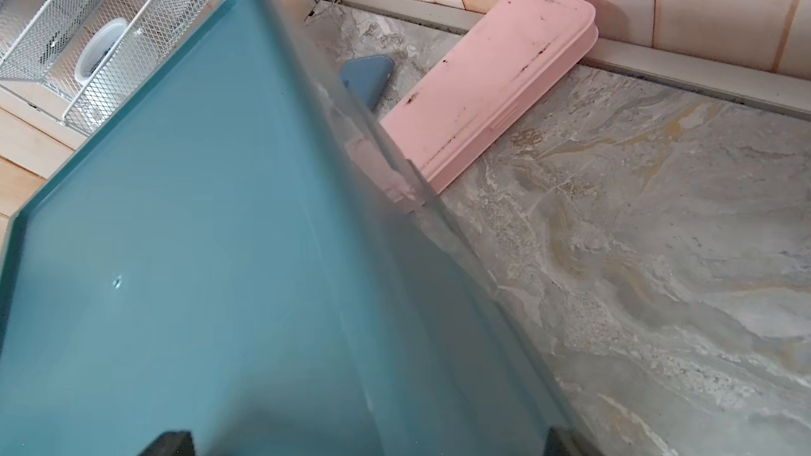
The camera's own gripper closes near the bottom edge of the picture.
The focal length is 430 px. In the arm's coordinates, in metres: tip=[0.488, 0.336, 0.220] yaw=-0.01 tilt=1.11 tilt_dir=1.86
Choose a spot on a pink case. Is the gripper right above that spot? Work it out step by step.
Pink case: pixel (534, 35)
Going straight down, the gripper lands at: (374, 453)
Gap right in the image ≈ 0.051 m
Gap up in the image ≈ 0.294 m
Image right, in the arm's axes = (cos(yaw), sin(yaw)) = (cos(-0.01), sin(-0.01)) = (1.000, -0.010)
Image up, in the arm's axes = (-sin(yaw), cos(yaw)) = (0.010, 1.000)
Move = gap right * image right + gap up * image up = 0.051 * (1.000, -0.010) + 0.294 * (0.010, 1.000) = (0.054, 0.293) m
Target = tip + move = (0.488, 0.336) + (0.054, 0.293) = (0.542, 0.629) m
Distance to move = sqrt(0.054^2 + 0.293^2) = 0.298 m
Lined up (within 0.02 m)? 0.298 >= 0.02, so no
